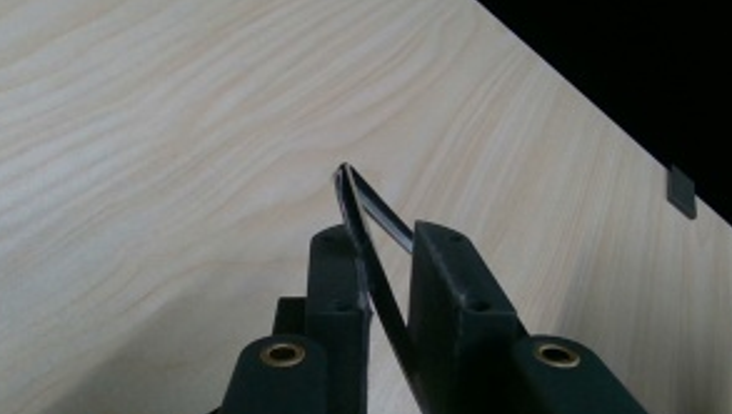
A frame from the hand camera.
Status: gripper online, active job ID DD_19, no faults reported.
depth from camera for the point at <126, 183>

15.4 cm.

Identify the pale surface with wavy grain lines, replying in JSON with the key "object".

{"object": "wooden table"}

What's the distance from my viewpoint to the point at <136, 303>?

13.5 cm.

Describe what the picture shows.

A dark two-fingered gripper has a thin, shiny, bent object between its jaws above a pale wood-grain table, with a black area beyond the table's edge.

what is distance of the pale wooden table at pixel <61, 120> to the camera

15.5 cm.

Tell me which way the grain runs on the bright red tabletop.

The tabletop is pale wood, not red.

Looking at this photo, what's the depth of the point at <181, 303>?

14.1 cm.

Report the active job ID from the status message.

DD_19

